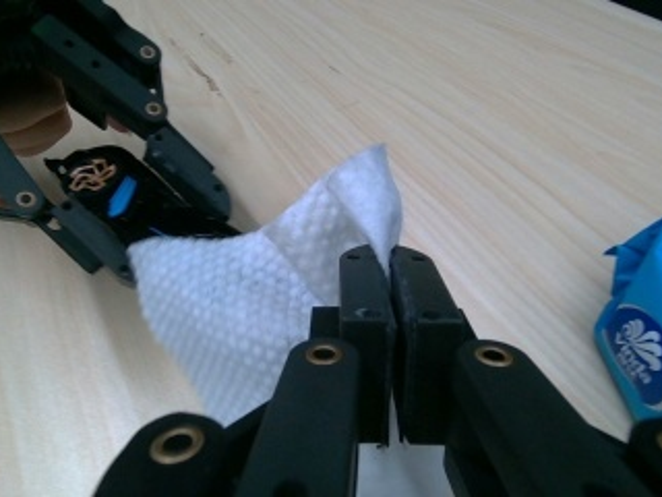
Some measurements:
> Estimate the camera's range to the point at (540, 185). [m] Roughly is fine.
The camera is 0.24 metres from the point at (540, 185).
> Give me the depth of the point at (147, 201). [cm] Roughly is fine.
About 16 centimetres.
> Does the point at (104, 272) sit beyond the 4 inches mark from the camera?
yes
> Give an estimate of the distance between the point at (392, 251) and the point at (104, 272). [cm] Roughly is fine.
The distance is about 16 centimetres.
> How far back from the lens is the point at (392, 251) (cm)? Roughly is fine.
About 11 centimetres from the camera.
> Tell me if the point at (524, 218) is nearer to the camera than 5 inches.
no
